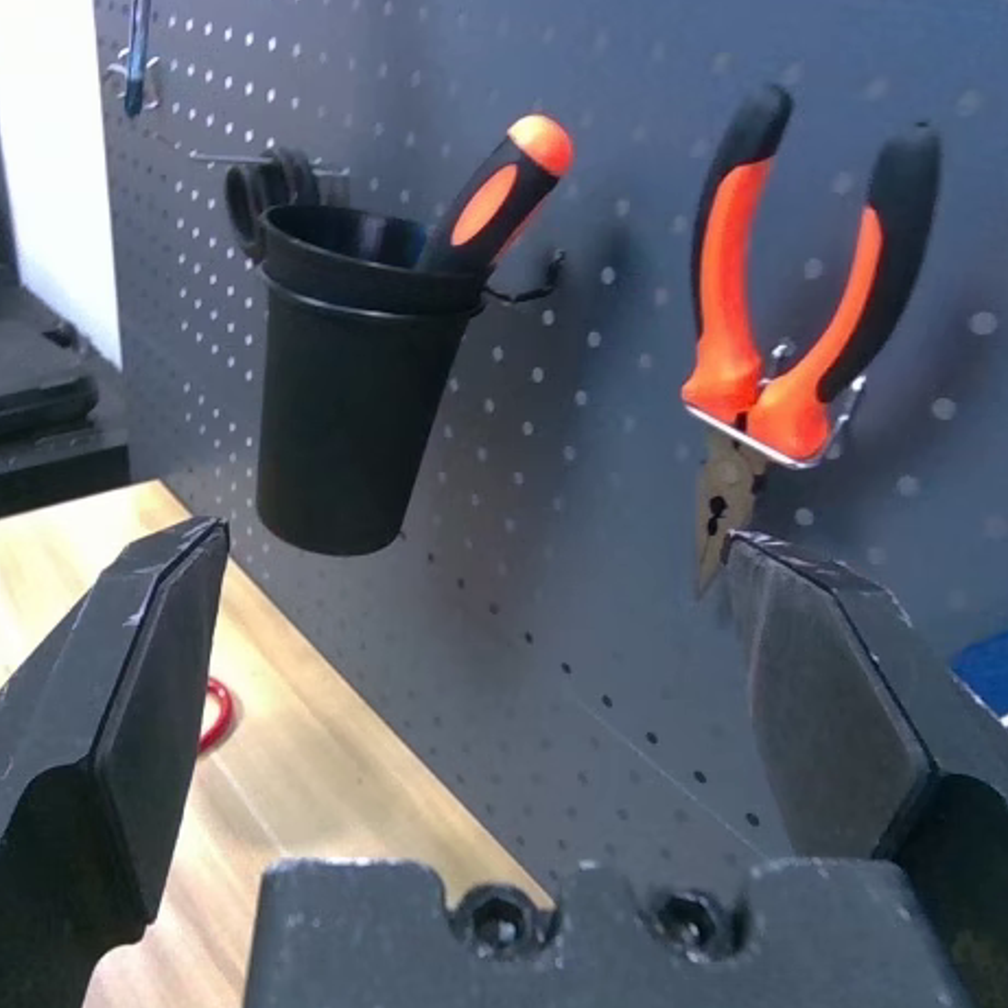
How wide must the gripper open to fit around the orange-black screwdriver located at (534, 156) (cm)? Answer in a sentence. A grasp on the orange-black screwdriver located at (534, 156) requires a jaw opening of about 2.2 cm.
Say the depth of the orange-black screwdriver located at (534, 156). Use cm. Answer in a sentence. The camera is separated from the orange-black screwdriver located at (534, 156) by 26.6 cm.
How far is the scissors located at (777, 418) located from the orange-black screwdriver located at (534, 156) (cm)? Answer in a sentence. The real-world distance between the scissors located at (777, 418) and the orange-black screwdriver located at (534, 156) is approximately 10.8 cm.
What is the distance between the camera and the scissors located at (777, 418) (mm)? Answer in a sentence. The range from the camera to the scissors located at (777, 418) is 238 mm.
